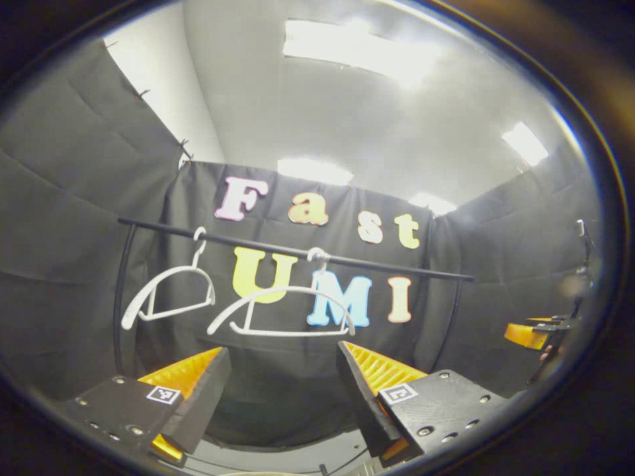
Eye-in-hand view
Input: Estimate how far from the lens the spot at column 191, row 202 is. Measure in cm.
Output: 98.5 cm
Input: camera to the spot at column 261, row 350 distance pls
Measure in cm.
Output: 79.1 cm
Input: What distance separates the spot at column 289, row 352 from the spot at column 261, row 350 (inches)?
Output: 4.9 in
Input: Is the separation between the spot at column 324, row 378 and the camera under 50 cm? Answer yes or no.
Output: no
